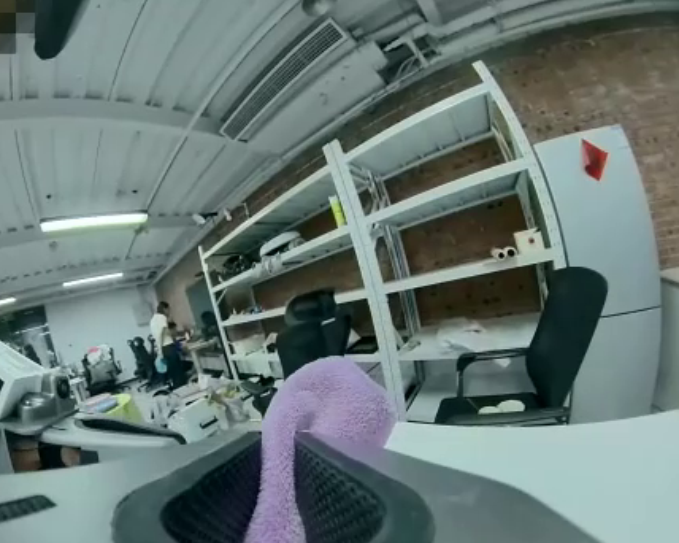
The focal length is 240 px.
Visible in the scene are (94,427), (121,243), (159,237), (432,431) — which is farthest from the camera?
(159,237)

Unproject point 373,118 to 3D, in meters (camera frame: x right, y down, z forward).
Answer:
(0.365, -1.417, 2.166)

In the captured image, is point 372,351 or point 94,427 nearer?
point 94,427

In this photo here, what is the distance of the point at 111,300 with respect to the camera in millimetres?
4203

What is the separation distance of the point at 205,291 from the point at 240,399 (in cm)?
183.3

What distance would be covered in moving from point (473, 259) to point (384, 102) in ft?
5.090

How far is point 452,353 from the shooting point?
128.6cm

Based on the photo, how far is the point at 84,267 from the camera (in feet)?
10.855

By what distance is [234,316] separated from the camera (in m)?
2.475

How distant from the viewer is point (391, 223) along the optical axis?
1.849 meters

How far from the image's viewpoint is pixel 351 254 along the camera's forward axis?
2.389 meters

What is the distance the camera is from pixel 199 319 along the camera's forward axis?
349.9 centimetres

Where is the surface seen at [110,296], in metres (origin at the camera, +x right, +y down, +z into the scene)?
(-5.558, 0.383, 4.195)

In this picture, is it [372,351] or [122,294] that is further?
[122,294]

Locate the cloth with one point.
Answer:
(321, 397)

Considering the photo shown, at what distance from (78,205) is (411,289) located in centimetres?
394.5

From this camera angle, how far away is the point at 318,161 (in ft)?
8.198

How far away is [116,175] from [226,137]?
1.394 meters
